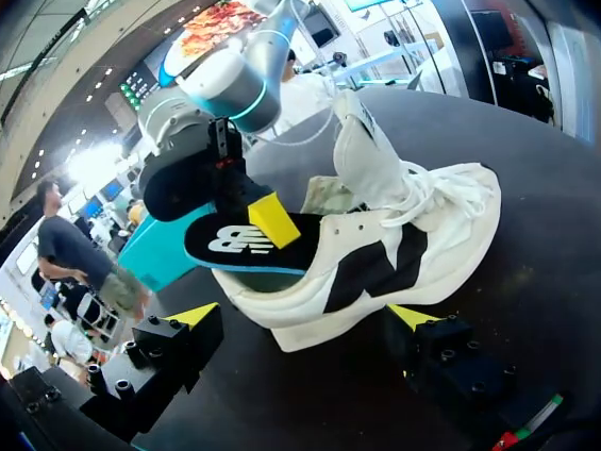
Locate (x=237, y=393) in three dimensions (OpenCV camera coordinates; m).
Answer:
(-0.071, 0.189, 0.195)

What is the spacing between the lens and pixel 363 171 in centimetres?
12.2

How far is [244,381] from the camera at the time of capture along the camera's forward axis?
204mm

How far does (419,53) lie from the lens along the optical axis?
1.886m

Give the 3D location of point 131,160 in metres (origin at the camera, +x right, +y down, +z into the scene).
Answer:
(-5.427, -2.067, 5.491)

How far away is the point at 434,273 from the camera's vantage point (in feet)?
0.502

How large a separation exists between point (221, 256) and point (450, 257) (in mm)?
176

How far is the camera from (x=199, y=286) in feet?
1.305

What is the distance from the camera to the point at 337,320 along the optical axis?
177mm

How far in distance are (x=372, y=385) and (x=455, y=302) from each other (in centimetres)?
10.0

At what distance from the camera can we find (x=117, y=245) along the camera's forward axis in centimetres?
356.2

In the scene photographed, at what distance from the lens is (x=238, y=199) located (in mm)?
183

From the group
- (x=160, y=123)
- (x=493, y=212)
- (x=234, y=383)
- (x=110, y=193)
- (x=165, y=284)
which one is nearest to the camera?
(x=493, y=212)

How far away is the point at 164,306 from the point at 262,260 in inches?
16.29

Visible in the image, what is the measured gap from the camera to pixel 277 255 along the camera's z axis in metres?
0.163

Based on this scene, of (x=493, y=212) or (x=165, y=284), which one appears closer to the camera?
(x=493, y=212)

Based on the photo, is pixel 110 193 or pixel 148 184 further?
pixel 110 193

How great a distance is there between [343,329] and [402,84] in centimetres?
435.3

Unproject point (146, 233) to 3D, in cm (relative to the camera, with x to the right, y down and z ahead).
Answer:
(-32.5, 1.8, 39.5)

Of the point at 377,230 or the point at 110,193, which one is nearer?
the point at 377,230

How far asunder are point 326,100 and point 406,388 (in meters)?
1.449

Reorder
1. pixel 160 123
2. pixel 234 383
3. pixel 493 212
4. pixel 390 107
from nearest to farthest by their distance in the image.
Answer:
pixel 493 212 < pixel 234 383 < pixel 160 123 < pixel 390 107

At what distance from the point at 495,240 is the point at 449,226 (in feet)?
0.271
